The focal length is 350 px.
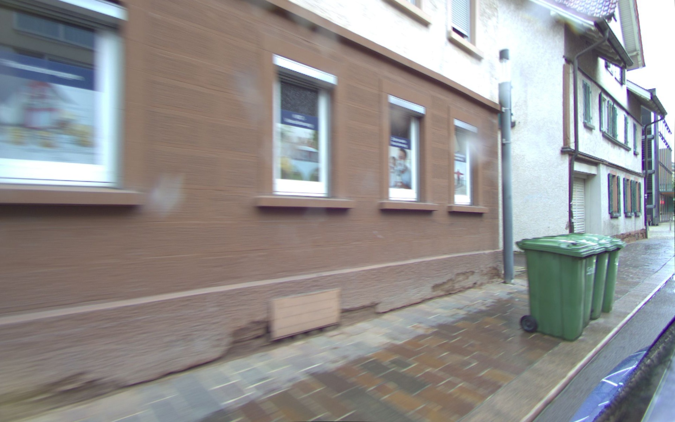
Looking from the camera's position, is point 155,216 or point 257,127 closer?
point 155,216

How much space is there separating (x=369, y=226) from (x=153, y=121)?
9.04 ft

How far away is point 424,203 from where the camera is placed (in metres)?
5.26

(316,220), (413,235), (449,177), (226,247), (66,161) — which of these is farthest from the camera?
(449,177)

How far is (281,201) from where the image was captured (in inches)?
142

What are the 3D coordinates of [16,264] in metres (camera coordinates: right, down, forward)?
(-2.15, 0.37, 2.37)

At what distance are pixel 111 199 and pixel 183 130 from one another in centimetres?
81

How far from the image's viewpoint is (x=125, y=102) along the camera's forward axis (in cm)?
280

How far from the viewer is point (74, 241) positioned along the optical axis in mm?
2556

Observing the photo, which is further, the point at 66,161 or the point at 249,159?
the point at 249,159

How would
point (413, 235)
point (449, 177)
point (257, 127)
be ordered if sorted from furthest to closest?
point (449, 177) > point (413, 235) > point (257, 127)

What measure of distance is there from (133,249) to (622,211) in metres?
17.3

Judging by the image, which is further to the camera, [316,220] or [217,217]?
[316,220]

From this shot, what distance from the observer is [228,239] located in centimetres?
332

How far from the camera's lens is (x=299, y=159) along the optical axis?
412 centimetres

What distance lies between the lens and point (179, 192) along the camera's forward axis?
3053mm

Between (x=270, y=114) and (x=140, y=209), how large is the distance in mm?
1548

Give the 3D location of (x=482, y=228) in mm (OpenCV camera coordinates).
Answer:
(2892, 406, 6735)

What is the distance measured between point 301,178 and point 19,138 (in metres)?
2.48

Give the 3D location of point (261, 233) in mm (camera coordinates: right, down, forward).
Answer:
(-734, 259, 3558)

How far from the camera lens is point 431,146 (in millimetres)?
5564

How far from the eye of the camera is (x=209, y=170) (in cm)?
321

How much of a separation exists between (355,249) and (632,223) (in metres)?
17.2
